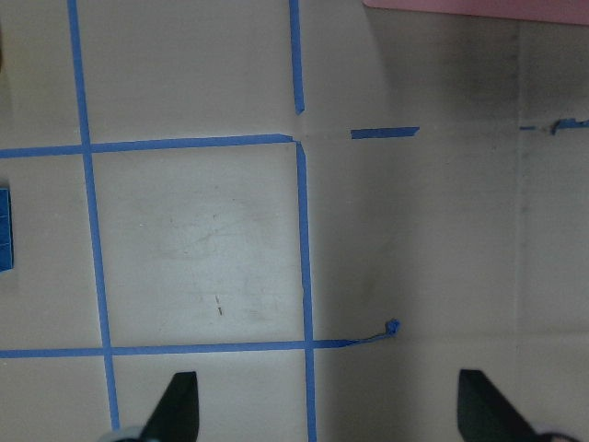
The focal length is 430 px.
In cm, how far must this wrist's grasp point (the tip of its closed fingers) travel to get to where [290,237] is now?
33.0

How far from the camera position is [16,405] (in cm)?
52.4

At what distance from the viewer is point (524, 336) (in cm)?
49.5

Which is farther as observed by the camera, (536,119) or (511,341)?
(511,341)

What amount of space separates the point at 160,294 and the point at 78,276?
9.9cm

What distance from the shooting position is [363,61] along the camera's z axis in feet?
1.51

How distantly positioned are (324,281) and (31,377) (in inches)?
14.85

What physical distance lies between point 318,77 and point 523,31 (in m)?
0.22

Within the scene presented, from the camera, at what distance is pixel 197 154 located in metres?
0.48

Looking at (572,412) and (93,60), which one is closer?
(93,60)

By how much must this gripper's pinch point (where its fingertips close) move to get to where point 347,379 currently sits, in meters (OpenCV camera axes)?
(0.046, 0.132, 0.347)

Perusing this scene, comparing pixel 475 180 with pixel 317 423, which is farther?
pixel 317 423

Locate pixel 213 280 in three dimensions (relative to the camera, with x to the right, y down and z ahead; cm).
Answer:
(-9.9, 7.0, 49.6)

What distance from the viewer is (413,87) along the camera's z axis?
46.2 centimetres

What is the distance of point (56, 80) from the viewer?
18.52 inches

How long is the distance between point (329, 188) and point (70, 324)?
34.9 cm

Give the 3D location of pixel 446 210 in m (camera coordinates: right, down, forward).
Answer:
(0.167, -0.011, 0.478)

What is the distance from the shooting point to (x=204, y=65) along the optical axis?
46.4 cm

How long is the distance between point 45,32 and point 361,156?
372 millimetres

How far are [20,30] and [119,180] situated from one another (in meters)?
0.19

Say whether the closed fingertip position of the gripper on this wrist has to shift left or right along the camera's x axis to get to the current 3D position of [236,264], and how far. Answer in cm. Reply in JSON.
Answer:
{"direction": "left", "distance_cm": 8.3}

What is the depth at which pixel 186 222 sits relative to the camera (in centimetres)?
48.8

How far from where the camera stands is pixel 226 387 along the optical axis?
513 mm

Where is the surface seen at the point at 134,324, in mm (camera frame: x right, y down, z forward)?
(-195, 124, 506)

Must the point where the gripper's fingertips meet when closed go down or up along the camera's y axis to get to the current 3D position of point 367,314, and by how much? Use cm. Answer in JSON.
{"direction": "down", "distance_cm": 5.1}
